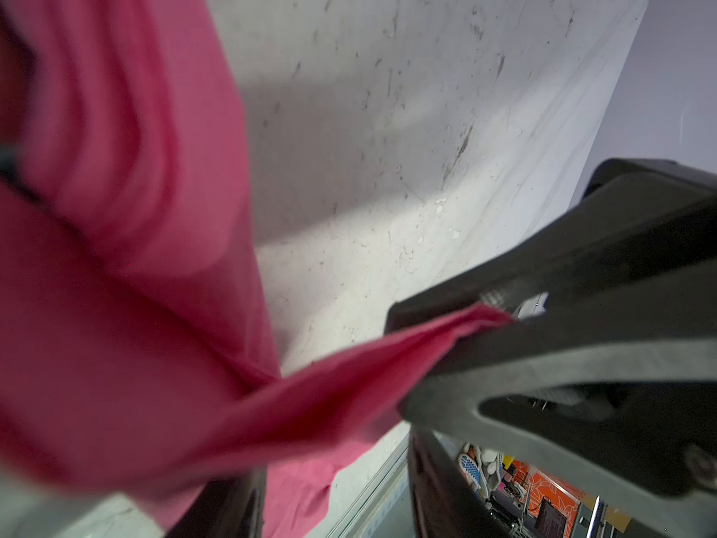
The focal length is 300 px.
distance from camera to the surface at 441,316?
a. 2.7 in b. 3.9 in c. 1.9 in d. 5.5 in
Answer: a
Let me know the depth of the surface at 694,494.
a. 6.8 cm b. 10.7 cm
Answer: a
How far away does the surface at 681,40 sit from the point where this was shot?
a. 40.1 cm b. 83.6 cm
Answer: a
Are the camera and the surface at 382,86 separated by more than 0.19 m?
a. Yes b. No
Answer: b
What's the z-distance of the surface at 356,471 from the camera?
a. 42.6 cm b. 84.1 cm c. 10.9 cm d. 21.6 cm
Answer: d
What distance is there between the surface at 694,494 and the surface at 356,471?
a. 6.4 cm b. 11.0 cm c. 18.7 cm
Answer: c
